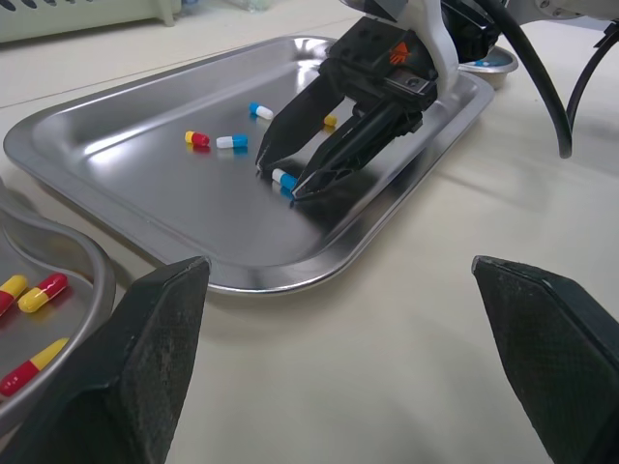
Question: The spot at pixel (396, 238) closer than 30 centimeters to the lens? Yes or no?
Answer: Yes

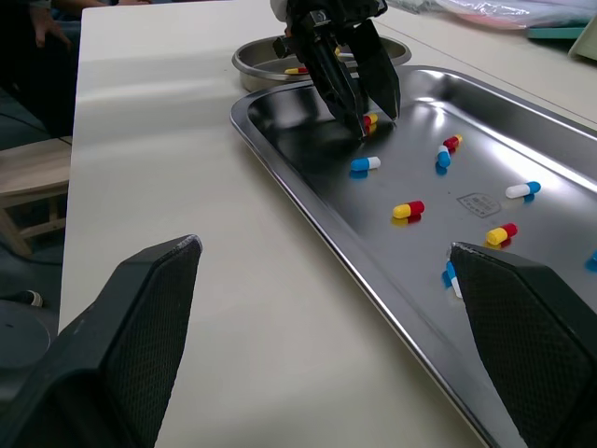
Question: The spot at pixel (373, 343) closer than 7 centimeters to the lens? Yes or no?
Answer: No

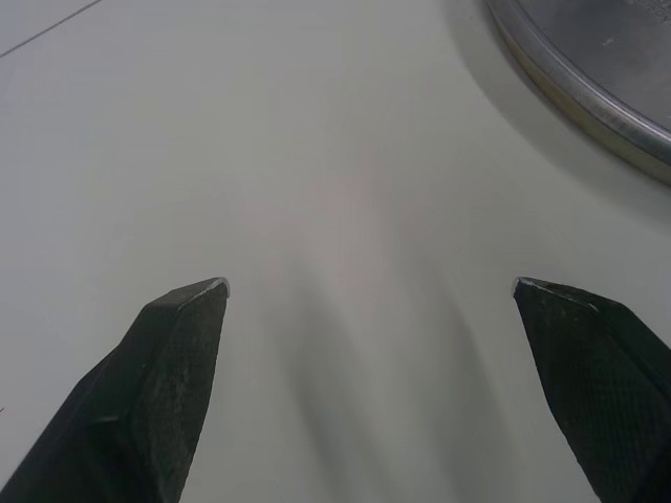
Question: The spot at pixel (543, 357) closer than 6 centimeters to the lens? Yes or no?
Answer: No

